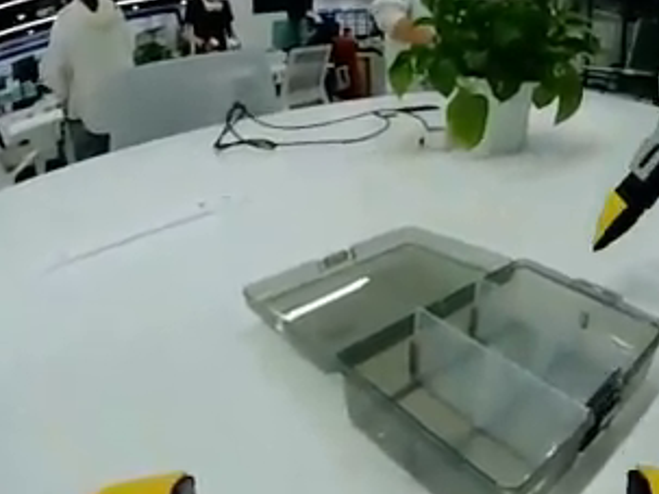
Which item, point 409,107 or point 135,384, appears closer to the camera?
point 135,384

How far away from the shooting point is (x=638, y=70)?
1.59 m

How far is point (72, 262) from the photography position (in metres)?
0.47

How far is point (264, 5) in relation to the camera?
3514 millimetres

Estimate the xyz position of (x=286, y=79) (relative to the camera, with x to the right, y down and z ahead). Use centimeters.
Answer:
(-31.9, -112.3, 295.4)

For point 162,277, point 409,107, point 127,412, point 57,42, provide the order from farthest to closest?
point 57,42 > point 409,107 > point 162,277 > point 127,412

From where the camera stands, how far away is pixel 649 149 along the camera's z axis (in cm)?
28.3

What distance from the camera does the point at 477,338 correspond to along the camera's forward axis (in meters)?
0.29

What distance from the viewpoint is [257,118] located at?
1.13m

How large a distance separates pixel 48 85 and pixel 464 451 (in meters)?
2.49

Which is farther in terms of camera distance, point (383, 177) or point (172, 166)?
point (172, 166)

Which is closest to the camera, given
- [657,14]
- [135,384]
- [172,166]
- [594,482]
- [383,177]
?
[594,482]

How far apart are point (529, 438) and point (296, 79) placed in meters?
3.10

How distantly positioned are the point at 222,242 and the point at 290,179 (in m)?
0.21

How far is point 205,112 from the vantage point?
1.19m

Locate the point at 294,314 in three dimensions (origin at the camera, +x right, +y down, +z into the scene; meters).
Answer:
(-0.023, 0.044, 0.299)

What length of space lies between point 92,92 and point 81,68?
138mm

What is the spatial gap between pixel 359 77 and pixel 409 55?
3.55 m

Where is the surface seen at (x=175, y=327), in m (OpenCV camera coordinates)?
(-0.123, 0.061, 0.343)

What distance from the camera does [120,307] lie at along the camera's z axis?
37.6 cm

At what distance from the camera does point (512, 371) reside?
19.5 cm

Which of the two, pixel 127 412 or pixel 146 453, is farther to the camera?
pixel 127 412

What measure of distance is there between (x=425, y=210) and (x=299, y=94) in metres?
2.77
